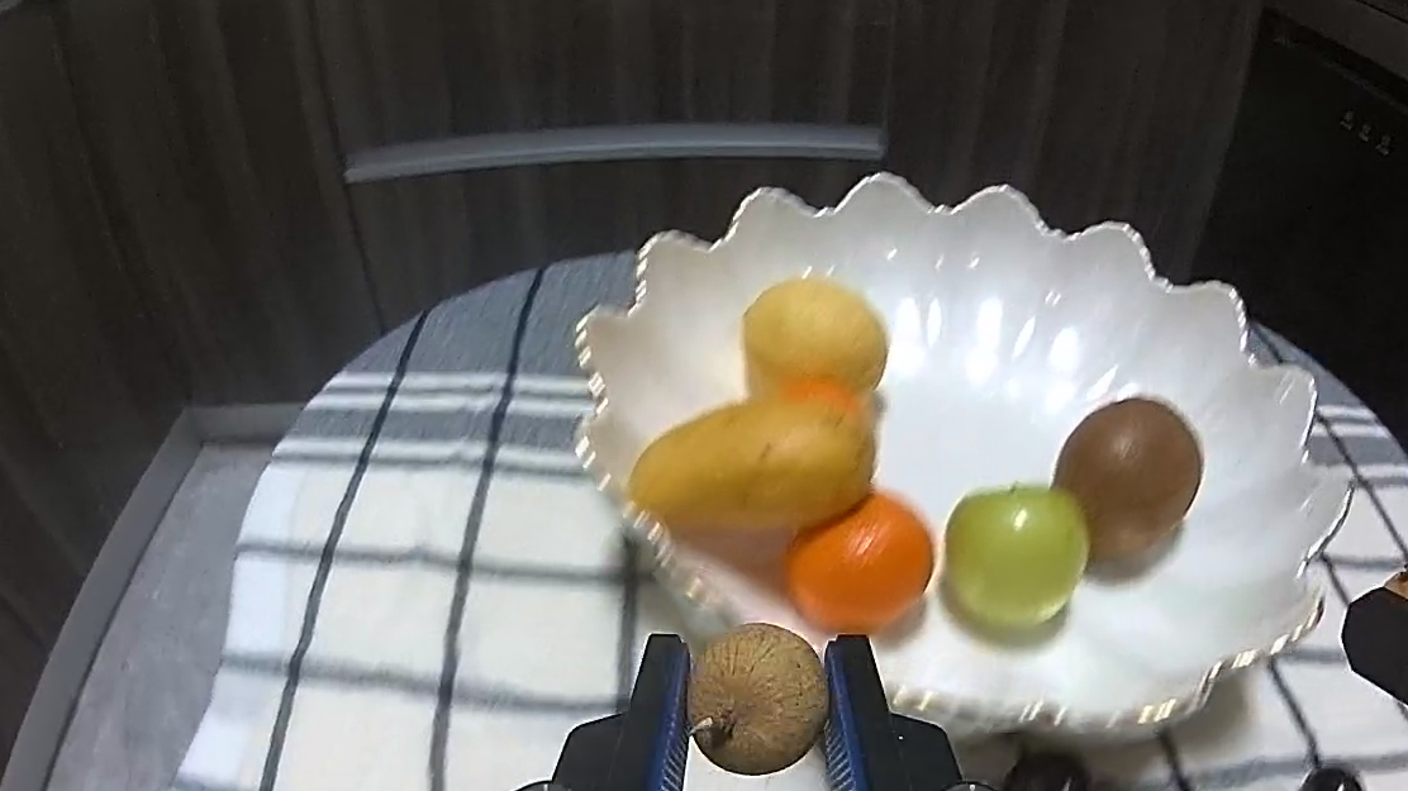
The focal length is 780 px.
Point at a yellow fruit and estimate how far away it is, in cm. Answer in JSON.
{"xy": [813, 336], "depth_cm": 29.0}
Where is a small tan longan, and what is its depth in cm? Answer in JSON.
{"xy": [760, 699], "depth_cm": 10.3}
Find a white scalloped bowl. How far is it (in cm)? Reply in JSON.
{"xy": [1209, 373], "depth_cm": 29.7}
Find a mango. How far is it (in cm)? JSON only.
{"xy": [754, 468], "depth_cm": 22.0}
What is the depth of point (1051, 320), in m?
0.350
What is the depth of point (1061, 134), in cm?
74.6
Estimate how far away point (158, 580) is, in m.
0.810
